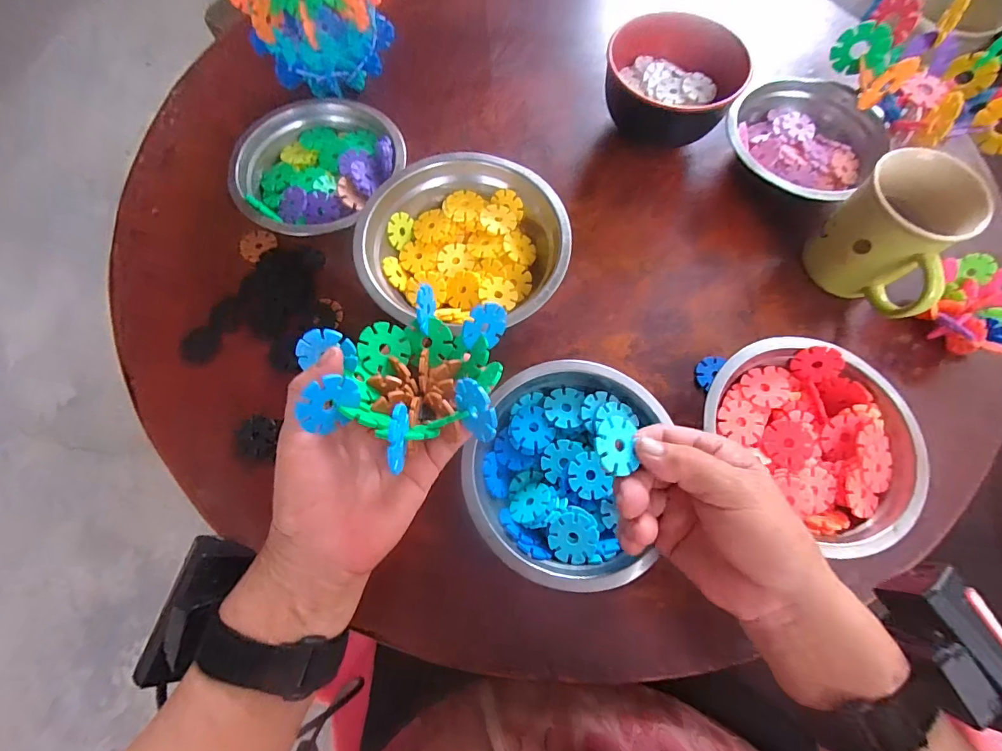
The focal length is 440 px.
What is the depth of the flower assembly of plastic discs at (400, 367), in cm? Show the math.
Edge pixels: (298, 365), (501, 365)
Real span ≈ 11.6 cm
Span in pixels = 501 - 298 = 203 px
Distance from the camera = focal length * real span / span in pixels = 440 * 11.6 / 203 = 25.1 cm
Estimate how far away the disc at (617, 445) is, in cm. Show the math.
Edge pixels: (616, 415), (616, 477)
Real span ≈ 3.4 cm
Span in pixels = 477 - 415 = 62 px
Distance from the camera = focal length * real span / span in pixels = 440 * 3.4 / 62 = 24.1 cm
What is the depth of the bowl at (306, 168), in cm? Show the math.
Edge pixels: (228, 167), (405, 167)
Real span ≈ 15.7 cm
Span in pixels = 405 - 228 = 177 px
Distance from the camera = focal length * real span / span in pixels = 440 * 15.7 / 177 = 39.0 cm
